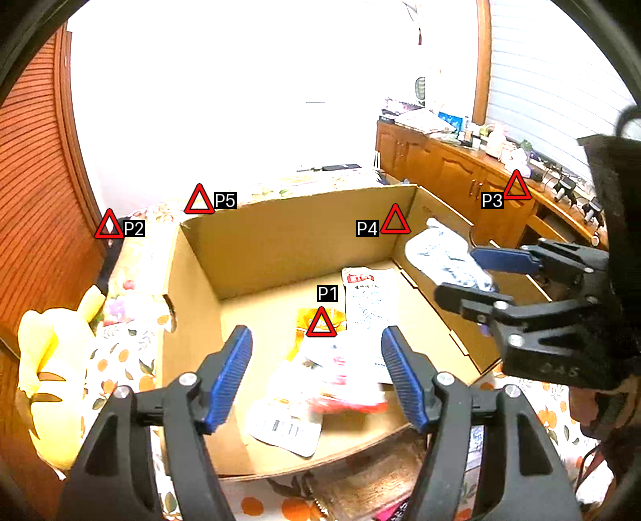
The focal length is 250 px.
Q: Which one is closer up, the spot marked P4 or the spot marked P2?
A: The spot marked P4 is in front.
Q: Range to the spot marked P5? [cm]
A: The depth is 114.2 cm.
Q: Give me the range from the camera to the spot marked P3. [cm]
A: 93.0 cm.
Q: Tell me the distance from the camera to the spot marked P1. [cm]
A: Approximately 27.4 cm.
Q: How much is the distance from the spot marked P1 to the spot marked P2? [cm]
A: Straight line: 228.0 cm.
